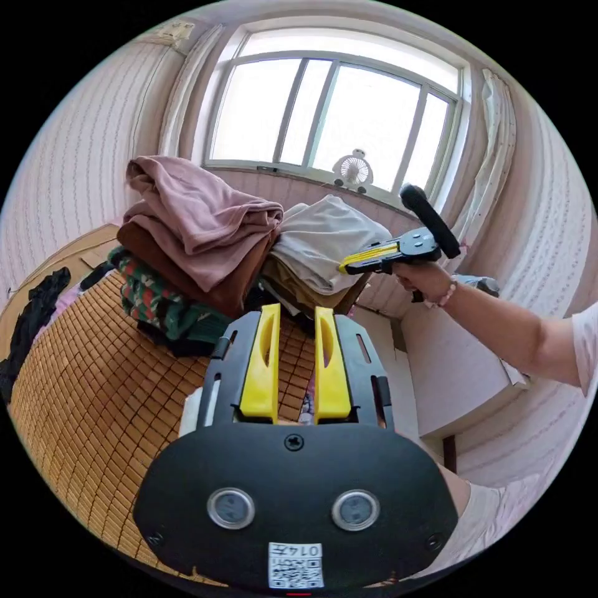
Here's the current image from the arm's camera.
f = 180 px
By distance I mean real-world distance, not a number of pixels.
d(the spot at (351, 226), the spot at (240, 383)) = 308 millimetres
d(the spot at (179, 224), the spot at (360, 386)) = 234 millimetres
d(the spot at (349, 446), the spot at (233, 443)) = 37 millimetres
